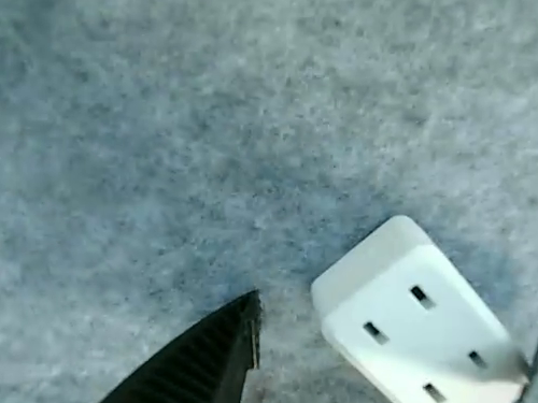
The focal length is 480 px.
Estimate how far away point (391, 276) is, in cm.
11.4
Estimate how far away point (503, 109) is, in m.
0.12
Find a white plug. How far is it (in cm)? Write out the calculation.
Location: (399, 311)
Edges: (370, 381), (475, 291)
Apparent size = √((475 − 370)² + (381 − 291)²) = 138 px
Physical size ≈ 3.4 cm
Distance from the camera = focal length × physical size / apparent size = 480 × 3.4 / 138 = 11.8 cm
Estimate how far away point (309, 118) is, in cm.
11.9
